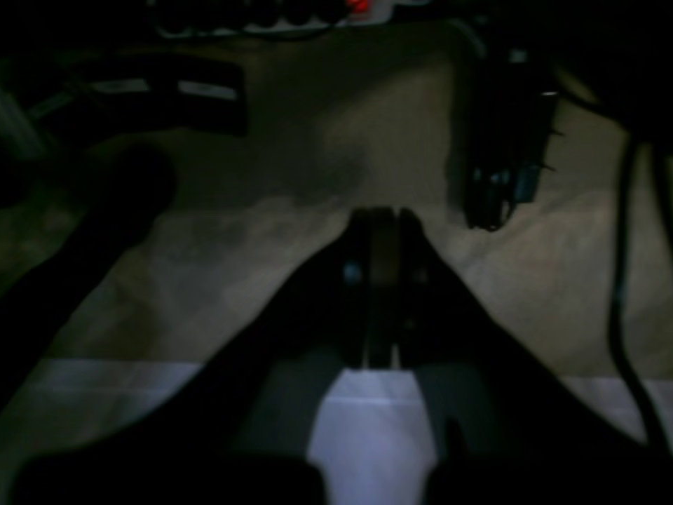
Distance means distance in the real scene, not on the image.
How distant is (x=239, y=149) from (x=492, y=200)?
419mm

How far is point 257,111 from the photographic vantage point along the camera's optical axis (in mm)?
604

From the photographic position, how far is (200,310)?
3.069 feet

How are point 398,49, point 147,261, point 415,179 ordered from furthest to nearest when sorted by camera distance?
point 147,261 > point 415,179 > point 398,49

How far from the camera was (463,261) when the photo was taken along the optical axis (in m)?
0.713

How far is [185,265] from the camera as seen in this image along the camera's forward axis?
0.845m

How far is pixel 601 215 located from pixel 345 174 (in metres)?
0.440

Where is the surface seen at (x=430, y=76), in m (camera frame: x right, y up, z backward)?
(0.131, 0.247, -0.524)

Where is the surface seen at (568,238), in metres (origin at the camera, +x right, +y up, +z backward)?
(0.416, 0.026, -0.643)

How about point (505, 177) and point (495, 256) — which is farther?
point (495, 256)

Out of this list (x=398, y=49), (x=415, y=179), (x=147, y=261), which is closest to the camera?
(x=398, y=49)

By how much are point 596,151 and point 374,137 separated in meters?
0.339

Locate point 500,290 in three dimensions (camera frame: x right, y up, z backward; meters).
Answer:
(0.333, -0.077, -0.744)

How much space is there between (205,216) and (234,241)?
0.233 ft

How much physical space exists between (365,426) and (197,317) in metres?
0.474

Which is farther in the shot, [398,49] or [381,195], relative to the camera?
[381,195]

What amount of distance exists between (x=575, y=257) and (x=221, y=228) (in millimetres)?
673

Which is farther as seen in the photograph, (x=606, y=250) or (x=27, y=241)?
(x=27, y=241)

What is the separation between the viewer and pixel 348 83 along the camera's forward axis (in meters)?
0.551

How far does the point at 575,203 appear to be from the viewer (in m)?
0.599

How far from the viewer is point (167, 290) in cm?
90.7

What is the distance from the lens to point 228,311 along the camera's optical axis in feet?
3.021

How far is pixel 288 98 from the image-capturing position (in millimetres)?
582
